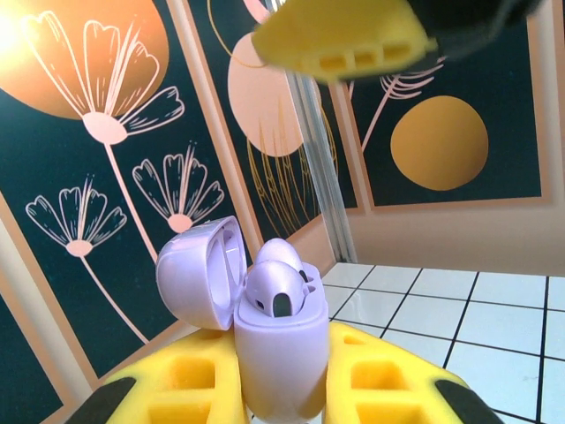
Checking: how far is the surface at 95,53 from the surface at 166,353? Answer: 505 millimetres.
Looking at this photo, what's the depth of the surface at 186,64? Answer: 565 millimetres.
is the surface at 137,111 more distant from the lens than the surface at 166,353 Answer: Yes.
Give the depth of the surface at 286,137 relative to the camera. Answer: 752 millimetres.
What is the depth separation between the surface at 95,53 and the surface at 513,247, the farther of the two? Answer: 187 millimetres.
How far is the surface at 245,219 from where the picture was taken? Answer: 651 millimetres.
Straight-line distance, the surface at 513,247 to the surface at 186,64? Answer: 665 millimetres.
